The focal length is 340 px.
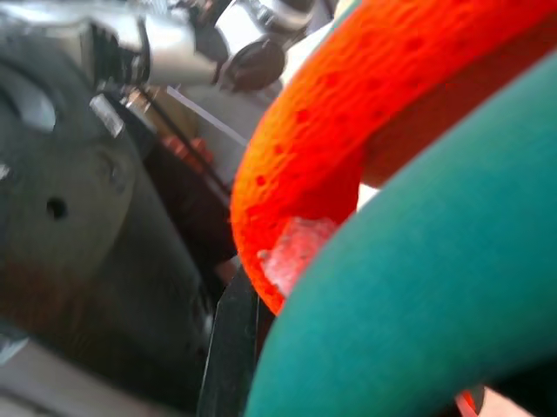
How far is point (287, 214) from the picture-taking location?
0.211 feet

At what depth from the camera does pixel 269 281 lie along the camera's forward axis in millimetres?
67

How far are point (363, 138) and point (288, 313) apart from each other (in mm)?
34

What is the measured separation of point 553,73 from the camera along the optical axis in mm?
48

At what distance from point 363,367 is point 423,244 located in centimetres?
2.1

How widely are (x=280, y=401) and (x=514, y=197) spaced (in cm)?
5.0

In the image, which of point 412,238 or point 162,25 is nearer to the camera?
point 412,238

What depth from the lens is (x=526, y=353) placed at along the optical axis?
0.165 ft

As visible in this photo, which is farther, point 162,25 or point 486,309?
point 162,25

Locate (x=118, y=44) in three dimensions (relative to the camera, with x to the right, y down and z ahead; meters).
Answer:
(-0.128, -0.136, 0.281)

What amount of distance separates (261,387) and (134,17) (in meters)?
0.32

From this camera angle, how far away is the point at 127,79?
0.992 feet

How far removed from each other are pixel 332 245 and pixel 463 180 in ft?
0.07

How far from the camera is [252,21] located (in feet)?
1.00

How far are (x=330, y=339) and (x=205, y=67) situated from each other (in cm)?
31.9

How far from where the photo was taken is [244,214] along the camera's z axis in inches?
2.46

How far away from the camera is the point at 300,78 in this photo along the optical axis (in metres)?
0.06

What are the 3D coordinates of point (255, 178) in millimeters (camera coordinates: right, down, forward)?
(-3, -5, 62)

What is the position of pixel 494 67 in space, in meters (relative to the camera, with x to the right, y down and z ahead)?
(0.042, -0.027, 0.065)

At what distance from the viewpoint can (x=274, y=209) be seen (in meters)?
0.06
